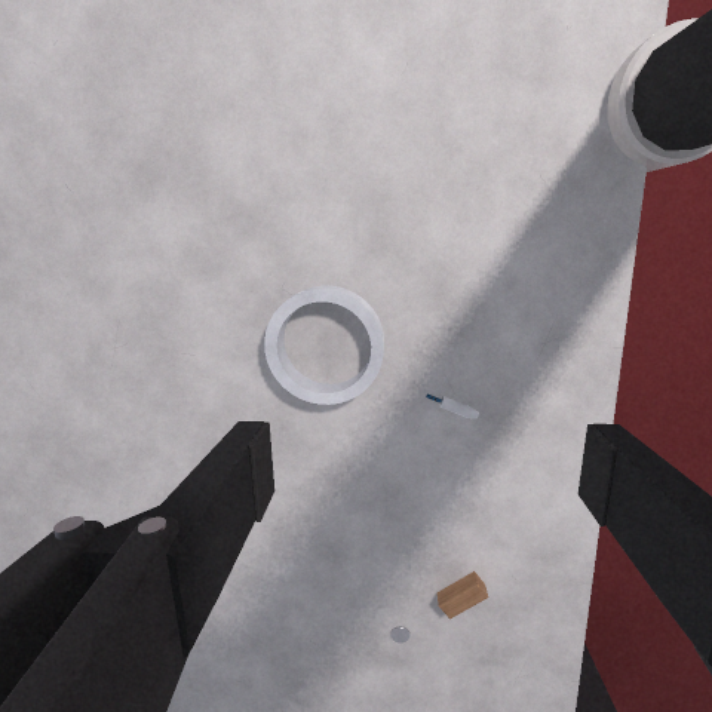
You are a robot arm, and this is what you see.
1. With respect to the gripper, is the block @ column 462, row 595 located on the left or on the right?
right
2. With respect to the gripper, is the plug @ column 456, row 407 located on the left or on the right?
right
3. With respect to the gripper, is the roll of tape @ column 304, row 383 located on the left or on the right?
left
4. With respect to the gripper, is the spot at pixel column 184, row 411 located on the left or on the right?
left
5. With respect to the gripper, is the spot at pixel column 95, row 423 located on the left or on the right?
left
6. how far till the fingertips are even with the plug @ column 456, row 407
about 0.233 m
